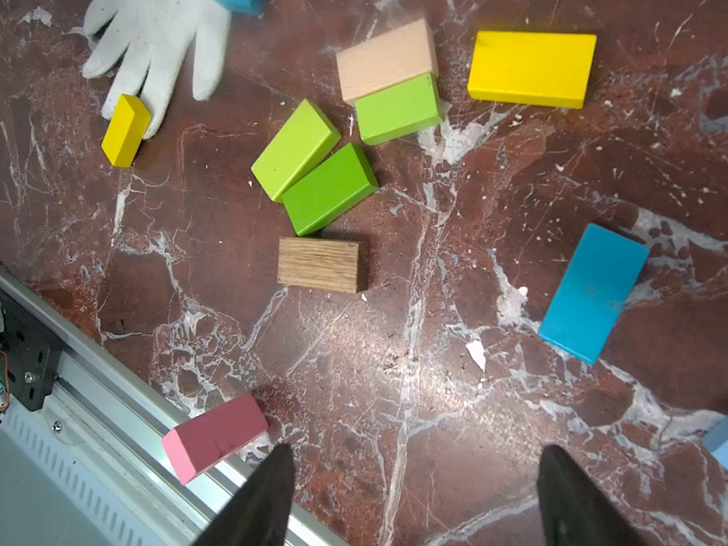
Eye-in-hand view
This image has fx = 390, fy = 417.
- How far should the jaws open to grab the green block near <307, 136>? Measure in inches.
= 1.3
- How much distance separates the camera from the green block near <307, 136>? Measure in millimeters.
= 247
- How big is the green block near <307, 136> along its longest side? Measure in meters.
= 0.062
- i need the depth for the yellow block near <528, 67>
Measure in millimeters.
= 201
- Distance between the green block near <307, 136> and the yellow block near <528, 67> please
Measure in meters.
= 0.138
